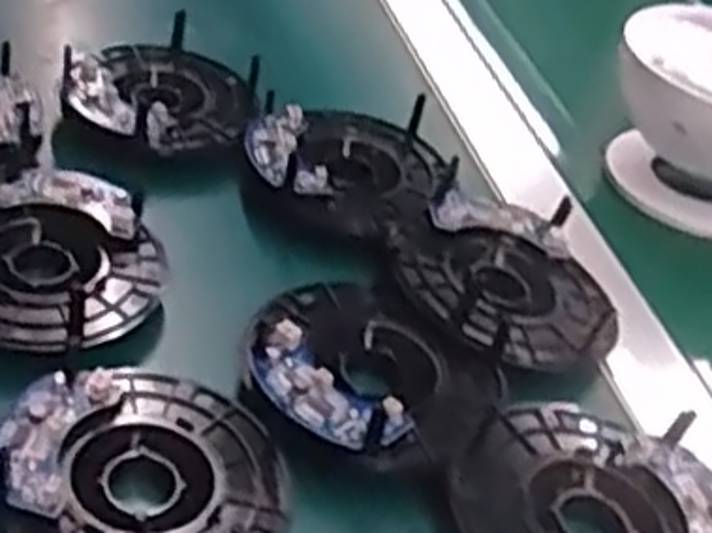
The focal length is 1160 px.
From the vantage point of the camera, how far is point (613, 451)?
0.451 meters

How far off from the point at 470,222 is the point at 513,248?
2.4cm

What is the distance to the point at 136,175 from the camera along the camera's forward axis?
552mm

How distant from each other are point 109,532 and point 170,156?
0.239 meters

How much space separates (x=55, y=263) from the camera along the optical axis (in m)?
0.485

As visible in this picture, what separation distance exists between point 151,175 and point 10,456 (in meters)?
0.218

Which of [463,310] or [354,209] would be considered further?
[354,209]

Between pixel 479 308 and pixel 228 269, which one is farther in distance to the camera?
pixel 228 269

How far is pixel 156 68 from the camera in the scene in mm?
606

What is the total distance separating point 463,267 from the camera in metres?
0.523

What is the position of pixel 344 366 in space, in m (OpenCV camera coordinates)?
(-0.005, 0.040, 0.463)

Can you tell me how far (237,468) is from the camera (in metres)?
0.405

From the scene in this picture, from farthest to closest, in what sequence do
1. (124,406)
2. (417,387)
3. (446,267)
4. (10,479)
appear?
(446,267) > (417,387) > (124,406) > (10,479)

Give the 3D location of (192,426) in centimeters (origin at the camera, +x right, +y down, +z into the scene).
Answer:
(-5.9, 5.8, 41.4)

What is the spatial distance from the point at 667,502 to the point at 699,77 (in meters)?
0.260

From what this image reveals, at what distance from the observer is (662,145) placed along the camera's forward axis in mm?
602

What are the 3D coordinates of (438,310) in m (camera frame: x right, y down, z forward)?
(0.034, 0.018, 0.495)

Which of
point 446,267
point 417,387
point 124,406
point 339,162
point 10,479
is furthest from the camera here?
point 339,162

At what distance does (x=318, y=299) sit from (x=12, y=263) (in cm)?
12.9

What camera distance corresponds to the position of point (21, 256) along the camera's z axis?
0.477 m

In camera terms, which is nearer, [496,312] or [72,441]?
[72,441]

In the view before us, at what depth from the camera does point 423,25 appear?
99.9cm

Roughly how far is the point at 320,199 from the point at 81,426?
0.604 ft
